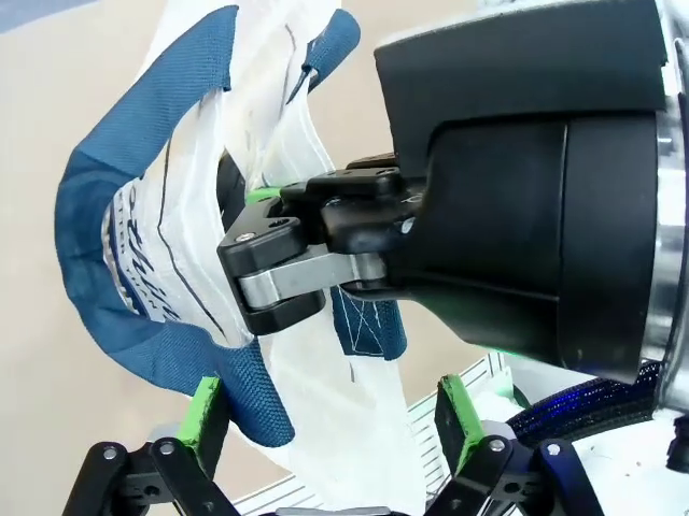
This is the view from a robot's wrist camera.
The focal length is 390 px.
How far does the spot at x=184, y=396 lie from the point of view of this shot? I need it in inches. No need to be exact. Somewhere near 15 in.
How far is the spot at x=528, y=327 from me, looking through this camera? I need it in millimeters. The spot at x=528, y=327 sits about 69 mm away.
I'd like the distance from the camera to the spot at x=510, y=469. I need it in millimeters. Depth: 88 mm.
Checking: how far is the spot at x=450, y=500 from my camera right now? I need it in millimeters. It's about 76 mm away.
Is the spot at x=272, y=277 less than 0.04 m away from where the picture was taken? No.
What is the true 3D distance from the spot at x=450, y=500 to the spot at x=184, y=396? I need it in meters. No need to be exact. Approximately 0.36 m.
